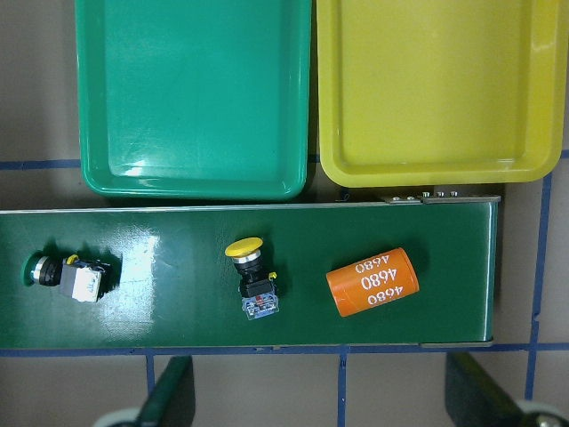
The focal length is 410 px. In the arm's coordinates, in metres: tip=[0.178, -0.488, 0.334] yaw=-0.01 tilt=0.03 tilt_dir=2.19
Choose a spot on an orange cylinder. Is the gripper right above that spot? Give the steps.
Orange cylinder: pixel (380, 279)
Where the gripper would land: (303, 246)
Error right in the picture ≈ 0.074 m
Error up in the picture ≈ -0.030 m
Picture right, in the arm's axes = (cos(yaw), sin(yaw)) = (cos(-0.01), sin(-0.01)) = (1.000, -0.010)
Picture up, in the arm's axes = (-sin(yaw), cos(yaw)) = (0.010, 1.000)
Move = error right · picture right + error up · picture up = 0.074 · (1.000, -0.010) + (-0.030) · (0.010, 1.000) = (0.074, -0.031) m
Goal = tip + move = (0.178, -0.488) + (0.074, -0.031) = (0.252, -0.519) m
Distance to move = √(0.074² + (-0.031)²) = 0.080 m
Lined up (within 0.02 m)? 0.080 ≥ 0.02, so no
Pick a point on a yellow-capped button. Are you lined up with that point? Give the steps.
Yellow-capped button: pixel (244, 246)
Where the gripper would land: (303, 246)
Error right in the picture ≈ -0.060 m
Error up in the picture ≈ 0.003 m
Picture right, in the arm's axes = (cos(yaw), sin(yaw)) = (cos(-0.01), sin(-0.01)) = (1.000, -0.010)
Picture up, in the arm's axes = (-sin(yaw), cos(yaw)) = (0.010, 1.000)
Move = error right · picture right + error up · picture up = -0.060 · (1.000, -0.010) + 0.003 · (0.010, 1.000) = (-0.060, 0.004) m
Goal = tip + move = (0.178, -0.488) + (-0.060, 0.004) = (0.118, -0.484) m
Distance to move = √((-0.060)² + 0.004²) = 0.060 m
Lined up (within 0.02 m)? 0.060 ≥ 0.02, so no
